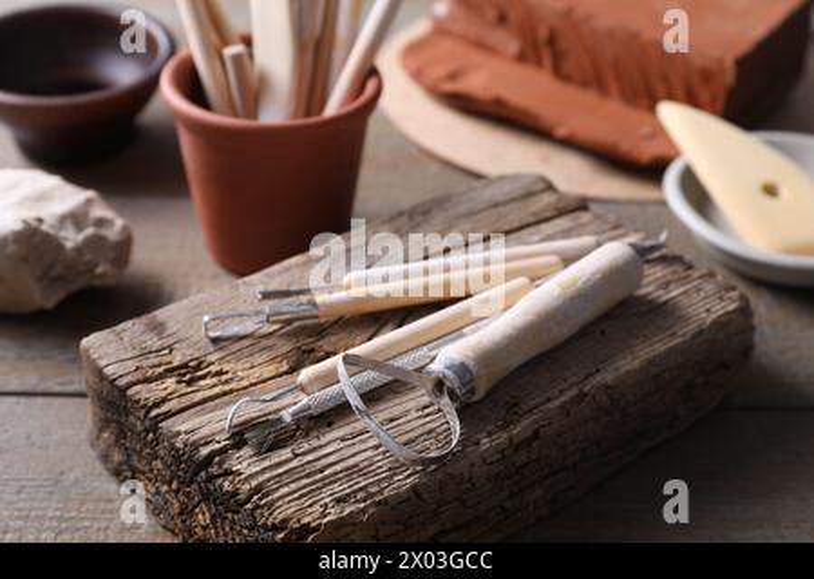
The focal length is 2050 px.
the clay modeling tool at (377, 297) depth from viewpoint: 721 millimeters.
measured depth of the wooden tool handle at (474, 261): 740 millimeters.
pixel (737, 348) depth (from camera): 746 millimeters.
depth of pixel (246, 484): 651 millimeters.
